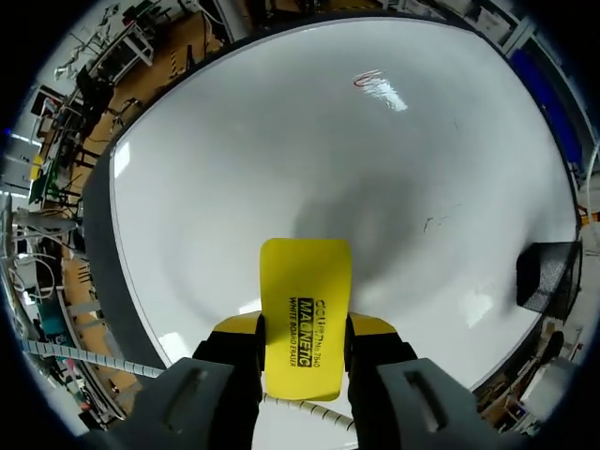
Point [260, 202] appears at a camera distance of 16 cm.
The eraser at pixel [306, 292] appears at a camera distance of 9 cm.
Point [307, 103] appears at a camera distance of 17 cm.
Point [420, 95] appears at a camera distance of 15 cm.
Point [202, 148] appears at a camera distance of 17 cm.
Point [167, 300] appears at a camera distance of 17 cm.
